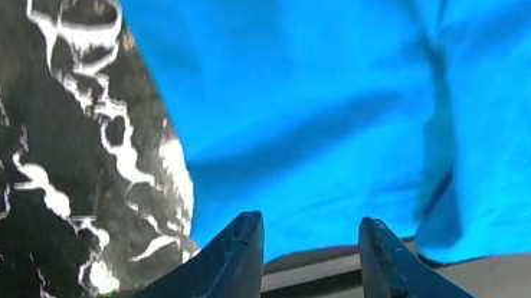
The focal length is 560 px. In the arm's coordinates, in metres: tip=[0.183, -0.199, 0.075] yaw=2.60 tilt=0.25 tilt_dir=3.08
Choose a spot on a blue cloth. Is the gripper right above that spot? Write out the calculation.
Blue cloth: pixel (405, 12)
Going straight down, the gripper lands at: (275, 92)
Gap right in the image ≈ 0.041 m
Gap up in the image ≈ 0.028 m
Image right, in the arm's axes = (cos(yaw), sin(yaw)) = (cos(2.60), sin(2.60)) = (-0.857, 0.516)
Image up, in the arm's axes = (-sin(yaw), cos(yaw)) = (-0.516, -0.857)
Move = gap right × image right + gap up × image up = 0.041 × (-0.857, 0.516) + 0.028 × (-0.516, -0.857) = (-0.050, -0.003) m
Goal = tip + move = (0.183, -0.199) + (-0.050, -0.003) = (0.133, -0.202) m
Distance to move = √((-0.050)² + (-0.003)²) = 0.050 m
Lined up (within 0.02 m)? 0.050 ≥ 0.02, so no
